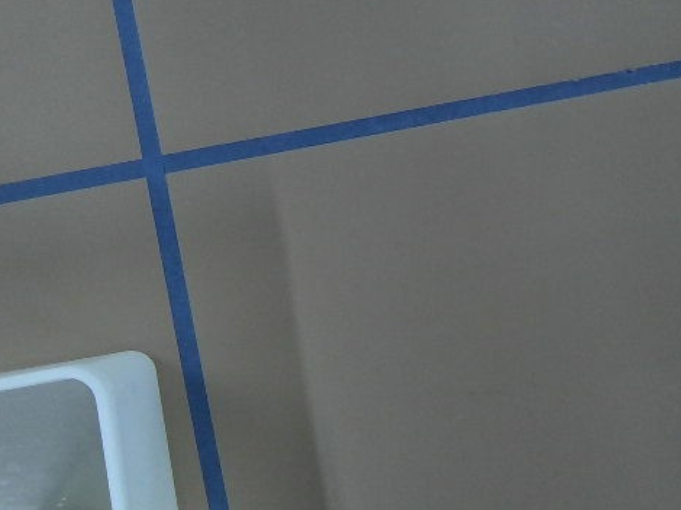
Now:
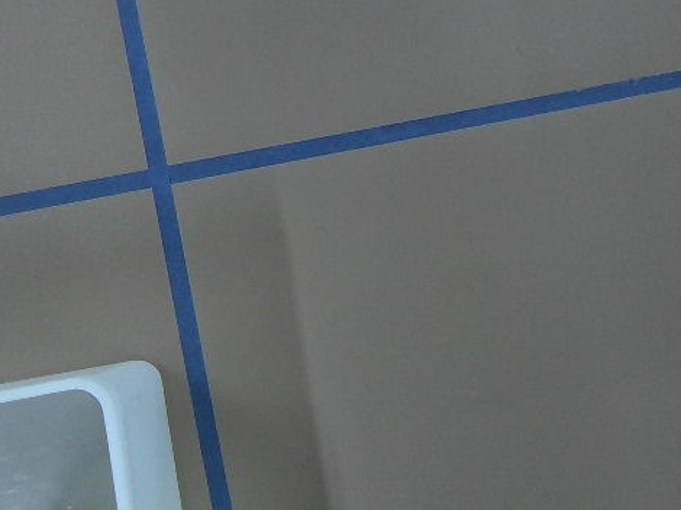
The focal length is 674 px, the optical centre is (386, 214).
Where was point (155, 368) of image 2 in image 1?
[150, 359]
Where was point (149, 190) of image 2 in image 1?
[143, 180]
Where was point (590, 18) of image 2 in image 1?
[588, 7]
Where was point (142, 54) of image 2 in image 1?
[137, 42]
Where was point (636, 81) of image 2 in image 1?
[634, 72]
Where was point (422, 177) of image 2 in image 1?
[419, 167]
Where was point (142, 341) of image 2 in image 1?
[137, 332]
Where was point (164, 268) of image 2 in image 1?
[159, 259]
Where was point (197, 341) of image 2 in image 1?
[192, 332]
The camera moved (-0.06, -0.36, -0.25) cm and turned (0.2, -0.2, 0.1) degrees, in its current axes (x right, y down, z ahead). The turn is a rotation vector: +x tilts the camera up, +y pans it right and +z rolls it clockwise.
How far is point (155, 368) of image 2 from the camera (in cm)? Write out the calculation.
In image 1: (150, 359)
Lens distortion: small
Without the rotation = (150, 359) rotated by (-0.2, 0.2, -0.1) degrees = (153, 362)
Parallax in y = 362 - 368 = -6 px, too small to triangulate
Estimated depth ≈ 35.1 cm
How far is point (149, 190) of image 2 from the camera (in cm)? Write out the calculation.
In image 1: (143, 180)
Lens distortion: small
Without the rotation = (143, 180) rotated by (-0.2, 0.2, -0.1) degrees = (146, 183)
Parallax in y = 183 - 190 = -7 px, too small to triangulate
Estimated depth ≈ 35.9 cm
